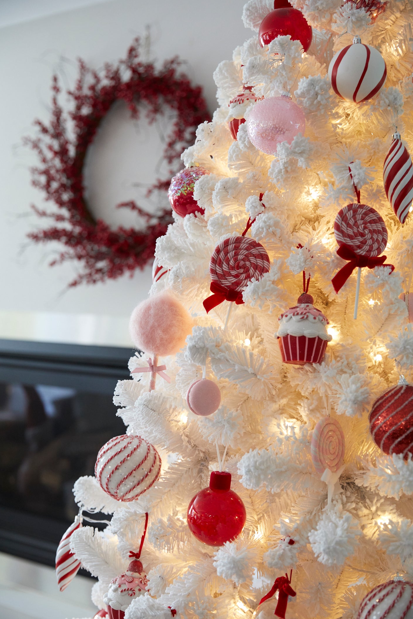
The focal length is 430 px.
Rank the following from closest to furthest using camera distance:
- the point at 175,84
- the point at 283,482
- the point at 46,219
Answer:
the point at 283,482, the point at 175,84, the point at 46,219

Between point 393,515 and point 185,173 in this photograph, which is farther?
point 185,173

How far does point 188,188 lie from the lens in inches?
28.9

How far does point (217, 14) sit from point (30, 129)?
0.85 meters

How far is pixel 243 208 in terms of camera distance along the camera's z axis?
67cm

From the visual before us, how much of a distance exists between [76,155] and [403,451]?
1475 millimetres

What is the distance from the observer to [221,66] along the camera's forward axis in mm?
760

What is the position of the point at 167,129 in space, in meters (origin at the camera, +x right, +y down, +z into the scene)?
(-0.13, -0.60, 1.45)

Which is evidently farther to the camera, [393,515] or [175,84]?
[175,84]

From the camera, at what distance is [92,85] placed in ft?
5.06

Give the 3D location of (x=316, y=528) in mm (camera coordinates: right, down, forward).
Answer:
(140, 278, 550)

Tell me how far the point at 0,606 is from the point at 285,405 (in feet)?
4.93

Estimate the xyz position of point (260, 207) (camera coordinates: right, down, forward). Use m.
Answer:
(0.08, -0.15, 0.62)

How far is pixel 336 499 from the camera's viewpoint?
56cm

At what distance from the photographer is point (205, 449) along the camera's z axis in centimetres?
69

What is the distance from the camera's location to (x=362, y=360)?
0.56 meters

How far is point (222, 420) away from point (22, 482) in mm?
1505

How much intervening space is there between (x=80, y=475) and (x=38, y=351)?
49cm

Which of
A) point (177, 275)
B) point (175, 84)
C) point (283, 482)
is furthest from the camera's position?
point (175, 84)

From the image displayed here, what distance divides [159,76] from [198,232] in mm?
972

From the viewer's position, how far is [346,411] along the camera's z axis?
21.0 inches

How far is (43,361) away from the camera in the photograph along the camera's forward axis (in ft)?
5.46

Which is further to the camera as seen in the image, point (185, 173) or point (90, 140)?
point (90, 140)
